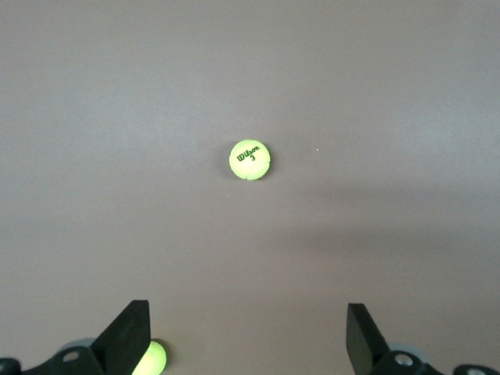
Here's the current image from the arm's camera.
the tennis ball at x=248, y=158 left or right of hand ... Left.
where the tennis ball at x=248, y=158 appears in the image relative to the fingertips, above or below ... Above.
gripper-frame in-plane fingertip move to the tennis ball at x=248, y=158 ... Left: 25 mm, up: 90 mm.
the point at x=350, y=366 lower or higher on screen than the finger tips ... Lower.
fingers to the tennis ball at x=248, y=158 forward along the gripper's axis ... 390 mm.
